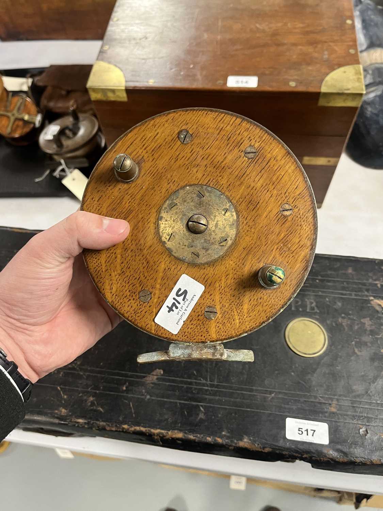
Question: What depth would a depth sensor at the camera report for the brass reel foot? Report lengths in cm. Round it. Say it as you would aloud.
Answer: Thirty-eight centimetres

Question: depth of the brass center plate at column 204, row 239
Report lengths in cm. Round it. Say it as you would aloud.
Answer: Thirty-six centimetres

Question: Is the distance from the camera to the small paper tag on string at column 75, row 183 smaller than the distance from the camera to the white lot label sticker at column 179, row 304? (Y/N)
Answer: N

